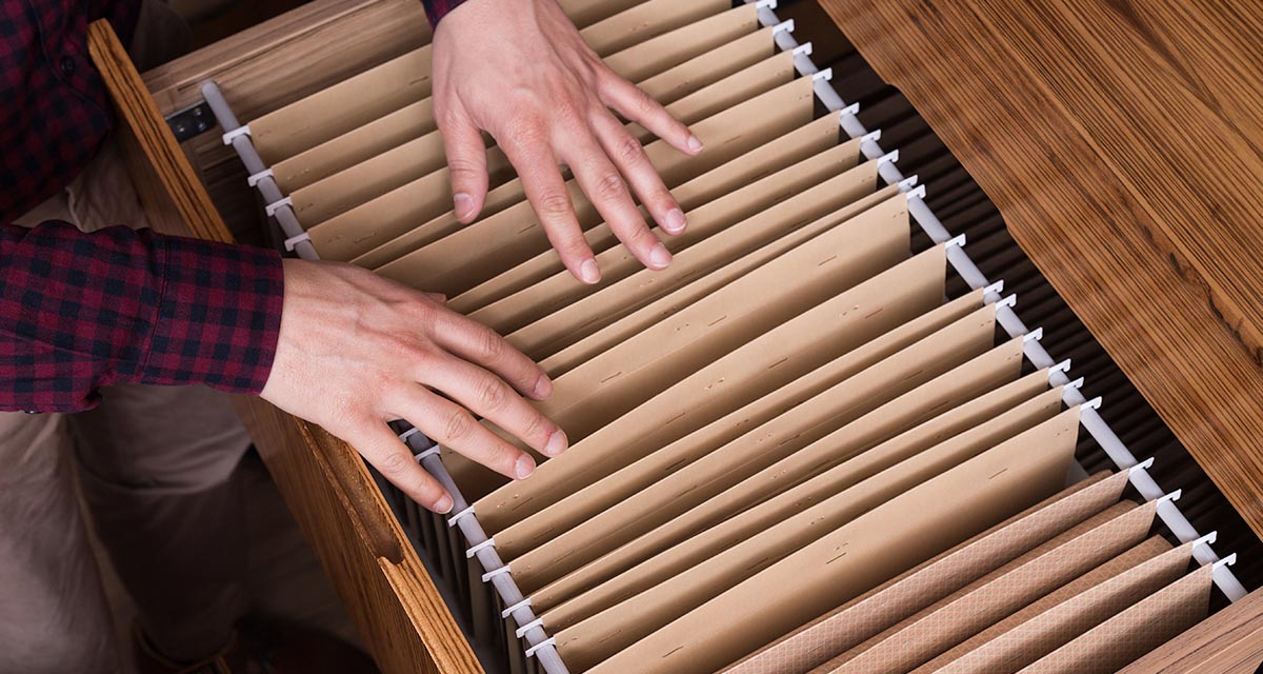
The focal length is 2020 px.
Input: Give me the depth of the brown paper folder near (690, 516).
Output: About 1.25 m
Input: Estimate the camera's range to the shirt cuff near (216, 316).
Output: About 1.27 m
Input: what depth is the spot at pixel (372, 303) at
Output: About 1.27 m
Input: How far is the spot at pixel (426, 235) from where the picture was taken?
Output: About 1.36 m
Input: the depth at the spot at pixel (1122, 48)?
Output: About 1.36 m
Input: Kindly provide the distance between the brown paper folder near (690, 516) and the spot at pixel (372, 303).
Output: About 0.24 m
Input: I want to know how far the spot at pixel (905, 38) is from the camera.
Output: About 1.45 m
